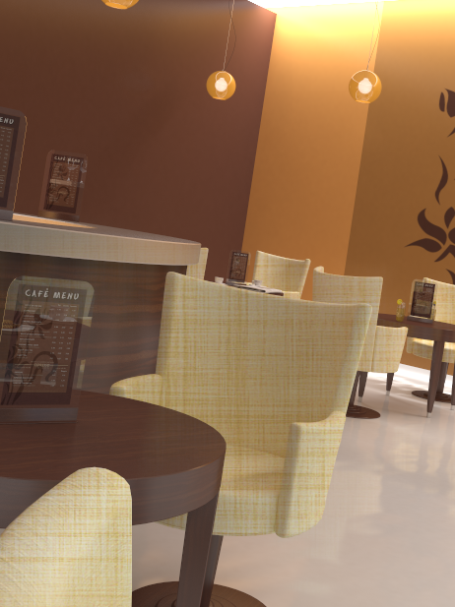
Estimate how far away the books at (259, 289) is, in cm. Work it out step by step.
Edge pixels: (230, 285), (283, 295)
Physical span ≈ 48.4 cm
Span in pixels = √((283 − 230)² + (295 − 285)²) = 54 px
Focal length ≈ 870 px
Distance from the camera = focal length × physical span / span in pixels = 870 × 48.4 / 54 = 779.8 cm
